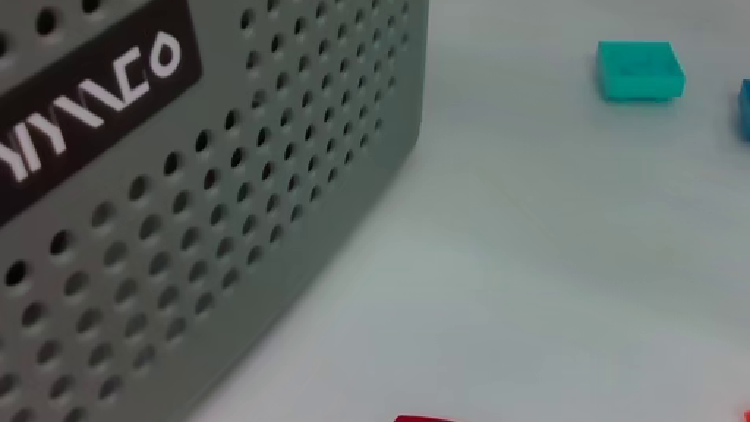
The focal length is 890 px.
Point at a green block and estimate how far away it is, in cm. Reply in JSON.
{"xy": [636, 69], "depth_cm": 37.6}
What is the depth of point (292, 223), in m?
0.25
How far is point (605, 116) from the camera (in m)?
0.37
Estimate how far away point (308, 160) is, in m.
0.24
